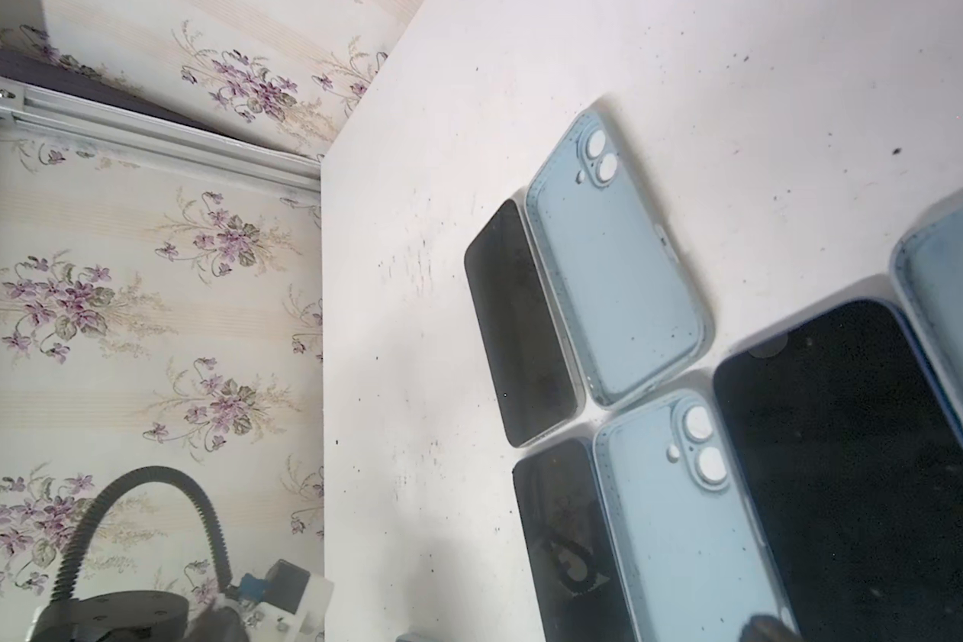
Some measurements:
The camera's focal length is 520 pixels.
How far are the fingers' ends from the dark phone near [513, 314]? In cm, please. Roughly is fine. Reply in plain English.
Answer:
26 centimeters from the fingertips.
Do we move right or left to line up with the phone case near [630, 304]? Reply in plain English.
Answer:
Pretty sure it's right.
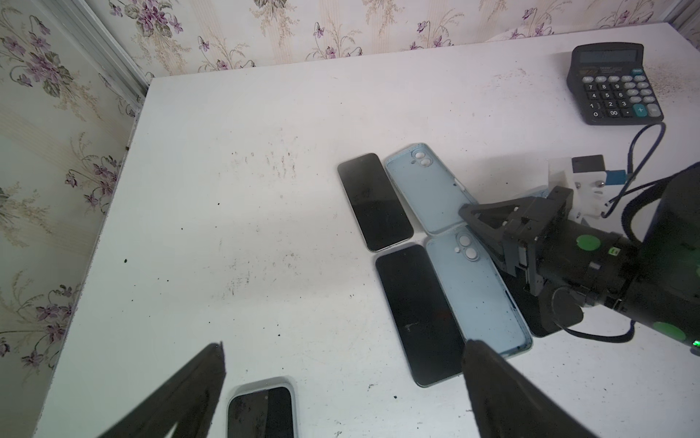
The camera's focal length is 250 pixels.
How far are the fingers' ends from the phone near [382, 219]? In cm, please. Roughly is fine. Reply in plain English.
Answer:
27 centimeters from the fingertips.
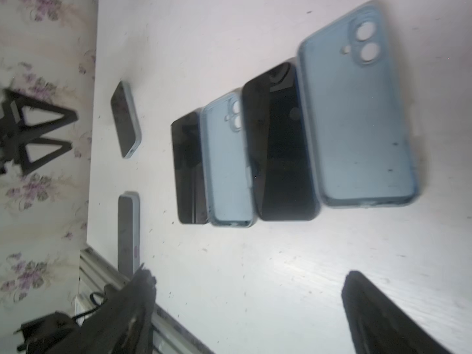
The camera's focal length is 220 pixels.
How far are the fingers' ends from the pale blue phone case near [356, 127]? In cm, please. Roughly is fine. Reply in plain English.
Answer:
15 centimeters from the fingertips.
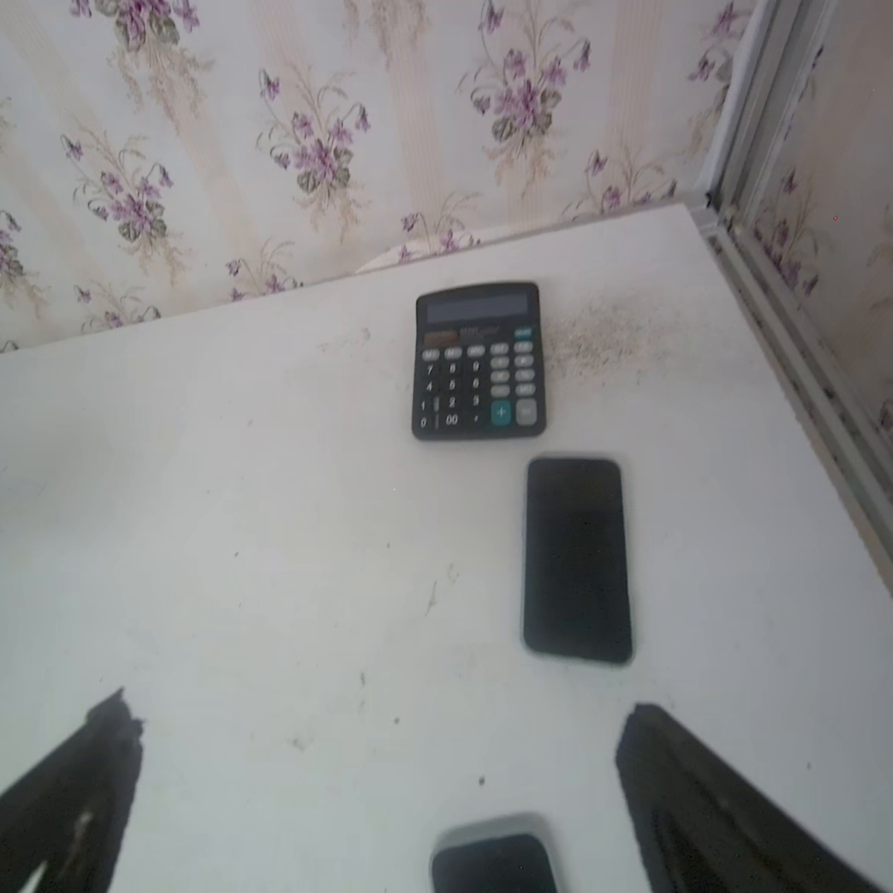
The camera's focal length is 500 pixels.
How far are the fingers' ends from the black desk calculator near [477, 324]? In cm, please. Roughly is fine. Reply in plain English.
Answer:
43 centimeters from the fingertips.
